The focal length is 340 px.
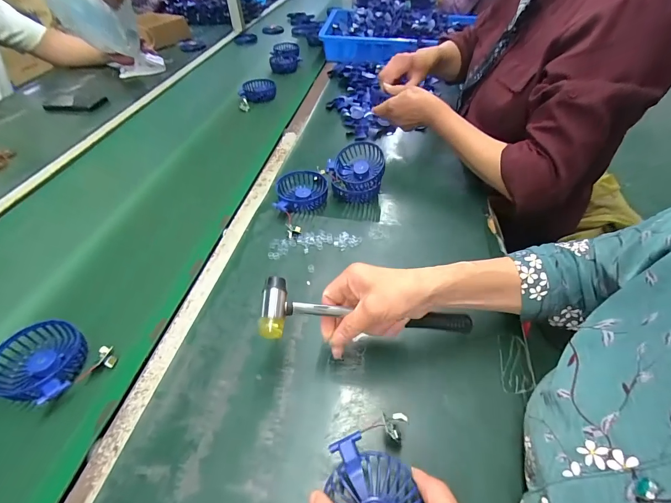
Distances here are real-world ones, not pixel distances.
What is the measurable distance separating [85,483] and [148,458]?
0.058m

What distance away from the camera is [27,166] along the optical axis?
3.416 ft

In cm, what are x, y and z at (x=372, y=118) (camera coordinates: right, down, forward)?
(8.7, -30.7, 77.9)

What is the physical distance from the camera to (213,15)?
1.385m

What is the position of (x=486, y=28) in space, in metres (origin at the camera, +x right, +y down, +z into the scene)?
(0.321, -0.471, 0.700)

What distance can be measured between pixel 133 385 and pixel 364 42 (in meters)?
1.100

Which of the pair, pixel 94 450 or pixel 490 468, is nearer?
pixel 490 468

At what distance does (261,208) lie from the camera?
58.3 cm

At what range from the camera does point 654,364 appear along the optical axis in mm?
205

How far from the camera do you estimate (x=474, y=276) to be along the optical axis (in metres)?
0.341

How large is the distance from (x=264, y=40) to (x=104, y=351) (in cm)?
127.8

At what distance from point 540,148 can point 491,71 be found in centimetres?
21.9

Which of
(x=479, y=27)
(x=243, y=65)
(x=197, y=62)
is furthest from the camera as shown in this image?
(x=243, y=65)

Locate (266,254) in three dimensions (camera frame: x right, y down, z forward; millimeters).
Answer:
(-102, 5, 511)

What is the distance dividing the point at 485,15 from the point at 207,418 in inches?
35.25

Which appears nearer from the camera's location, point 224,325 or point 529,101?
point 224,325

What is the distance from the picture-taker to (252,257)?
507 millimetres

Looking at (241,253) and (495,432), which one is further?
(241,253)

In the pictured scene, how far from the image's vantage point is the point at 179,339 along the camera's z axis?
16.83 inches

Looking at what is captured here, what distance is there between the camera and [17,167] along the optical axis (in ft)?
3.408

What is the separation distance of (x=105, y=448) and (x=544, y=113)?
2.216 feet

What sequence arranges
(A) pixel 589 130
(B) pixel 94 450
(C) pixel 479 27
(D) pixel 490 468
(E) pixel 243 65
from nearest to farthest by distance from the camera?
(D) pixel 490 468
(B) pixel 94 450
(A) pixel 589 130
(C) pixel 479 27
(E) pixel 243 65

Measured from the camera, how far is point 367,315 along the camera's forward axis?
328 millimetres
